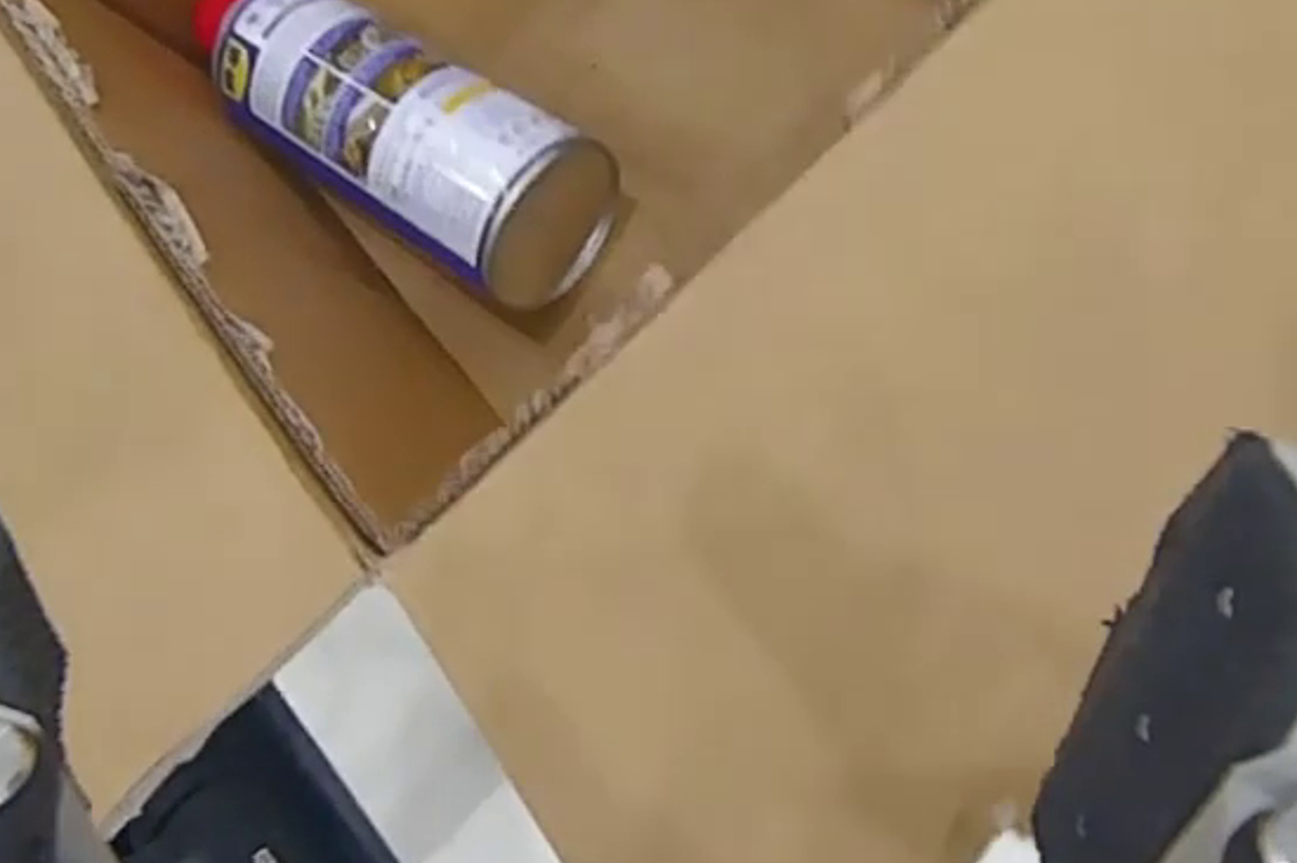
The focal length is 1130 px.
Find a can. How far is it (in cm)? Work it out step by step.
Position in the image: (413, 135)
Opposite edges: (356, 204), (445, 62)
Apparent span = √((445 - 356)² + (204 - 62)²) = 168 px
Physical span ≈ 5.8 cm
Distance from the camera = focal length · physical span / apparent span = 1130 · 5.8 / 168 = 39.0 cm
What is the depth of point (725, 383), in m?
0.23
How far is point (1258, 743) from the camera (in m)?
0.08
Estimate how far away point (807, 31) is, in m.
0.40
